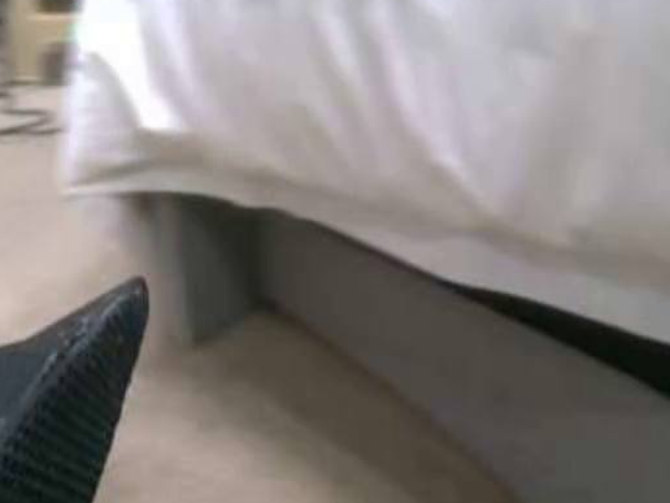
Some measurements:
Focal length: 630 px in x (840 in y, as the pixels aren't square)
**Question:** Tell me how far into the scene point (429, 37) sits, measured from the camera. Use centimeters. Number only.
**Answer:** 47.4

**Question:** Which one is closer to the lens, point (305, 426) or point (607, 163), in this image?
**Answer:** point (607, 163)

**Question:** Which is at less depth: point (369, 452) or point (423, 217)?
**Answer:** point (423, 217)

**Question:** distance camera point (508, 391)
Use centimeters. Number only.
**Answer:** 63.0

